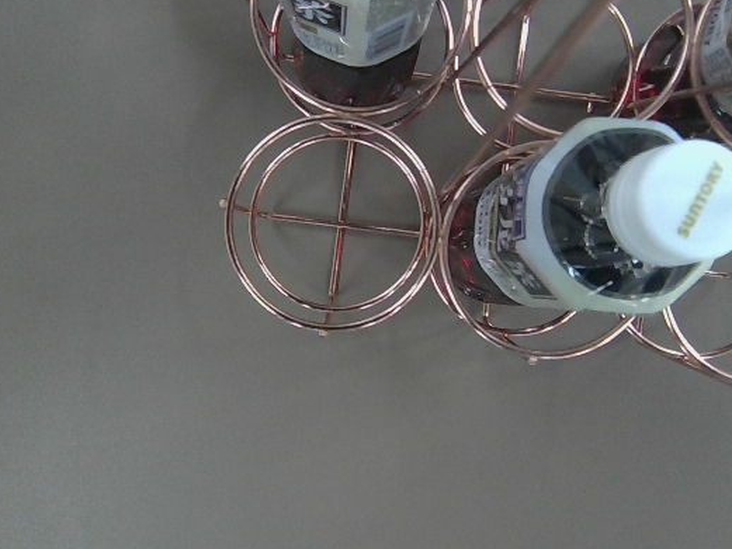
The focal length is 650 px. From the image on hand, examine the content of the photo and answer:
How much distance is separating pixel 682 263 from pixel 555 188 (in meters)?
0.043

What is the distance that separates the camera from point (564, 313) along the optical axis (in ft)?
1.191

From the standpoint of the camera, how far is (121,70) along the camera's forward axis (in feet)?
1.213

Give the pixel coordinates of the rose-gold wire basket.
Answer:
(343, 216)

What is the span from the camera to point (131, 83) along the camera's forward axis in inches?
14.58

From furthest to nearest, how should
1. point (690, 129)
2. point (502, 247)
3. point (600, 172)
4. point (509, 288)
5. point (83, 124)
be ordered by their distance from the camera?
point (83, 124), point (690, 129), point (509, 288), point (502, 247), point (600, 172)

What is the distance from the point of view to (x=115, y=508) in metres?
0.389

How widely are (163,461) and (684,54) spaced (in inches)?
13.41

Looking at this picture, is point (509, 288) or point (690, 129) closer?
point (509, 288)

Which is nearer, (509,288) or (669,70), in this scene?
(509,288)

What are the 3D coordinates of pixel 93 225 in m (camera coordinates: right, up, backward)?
(-0.159, 0.029, -0.376)

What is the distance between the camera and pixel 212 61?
36.9 cm

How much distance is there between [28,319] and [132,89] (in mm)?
148

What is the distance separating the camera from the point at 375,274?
0.377m

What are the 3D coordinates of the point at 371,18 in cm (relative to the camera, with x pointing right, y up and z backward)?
(0.2, 8.4, -21.4)

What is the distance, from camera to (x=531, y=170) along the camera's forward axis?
20.4cm

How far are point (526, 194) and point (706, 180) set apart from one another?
0.055 meters

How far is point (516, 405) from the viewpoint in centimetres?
38.2
